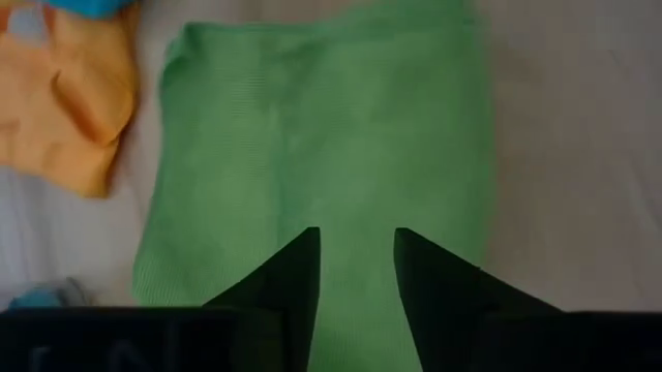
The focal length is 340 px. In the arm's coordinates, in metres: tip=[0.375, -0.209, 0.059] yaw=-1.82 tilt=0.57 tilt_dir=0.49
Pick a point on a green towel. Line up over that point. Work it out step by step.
Green towel: pixel (327, 129)
Where the gripper would land: (405, 233)
Gap right in the picture: about -0.040 m
Gap up in the picture: about 0.055 m
Picture right, in the arm's axes = (cos(yaw), sin(yaw)) = (cos(-1.82), sin(-1.82)) = (-0.247, -0.969)
Picture up, in the arm's axes = (-sin(yaw), cos(yaw)) = (0.969, -0.247)
Move = gap right * picture right + gap up * picture up = -0.040 * (-0.247, -0.969) + 0.055 * (0.969, -0.247) = (0.063, 0.025) m
New position = tip + move = (0.375, -0.209) + (0.063, 0.025) = (0.438, -0.184) m
Distance to move = sqrt(0.063^2 + 0.025^2) = 0.068 m
Already lined up (within 0.02 m)? 0.068 >= 0.02, so no
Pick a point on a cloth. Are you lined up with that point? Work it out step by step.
Cloth: pixel (67, 66)
Where the gripper would land: (405, 233)
Gap right in the picture: about -0.240 m
Gap up in the picture: about 0.120 m
Picture right, in the arm's axes = (cos(yaw), sin(yaw)) = (cos(-1.82), sin(-1.82)) = (-0.247, -0.969)
Picture up, in the arm's axes = (-sin(yaw), cos(yaw)) = (0.969, -0.247)
Move = gap right * picture right + gap up * picture up = -0.240 * (-0.247, -0.969) + 0.120 * (0.969, -0.247) = (0.176, 0.203) m
New position = tip + move = (0.375, -0.209) + (0.176, 0.203) = (0.551, -0.006) m
Distance to move = sqrt(0.176^2 + 0.203^2) = 0.269 m
Lined up (within 0.02 m)? 0.269 >= 0.02, so no
